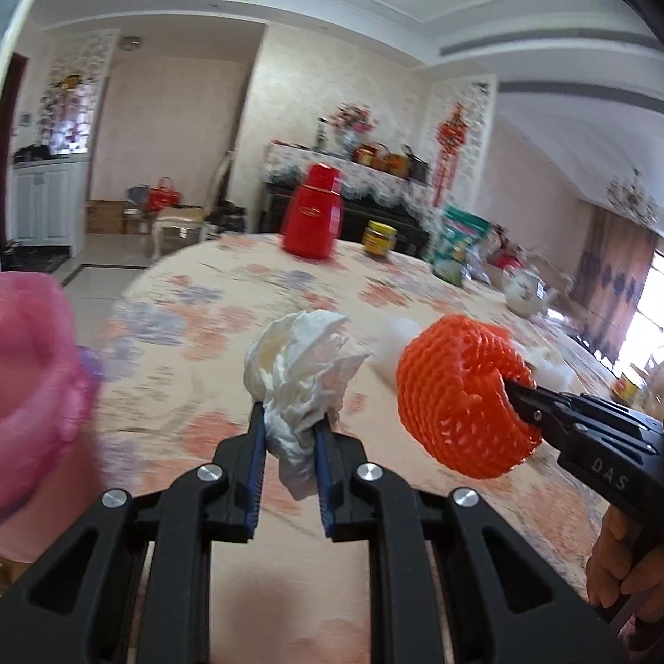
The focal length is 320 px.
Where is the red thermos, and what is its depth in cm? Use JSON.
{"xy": [313, 214], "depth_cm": 70.5}
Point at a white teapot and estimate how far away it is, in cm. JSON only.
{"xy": [529, 291], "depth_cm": 77.5}
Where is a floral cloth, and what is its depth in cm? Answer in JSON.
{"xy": [241, 302], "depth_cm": 44.9}
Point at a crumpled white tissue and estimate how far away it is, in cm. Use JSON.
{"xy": [299, 357], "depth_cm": 10.9}
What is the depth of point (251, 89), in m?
2.104
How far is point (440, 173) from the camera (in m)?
2.398
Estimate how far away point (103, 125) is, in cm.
280.4
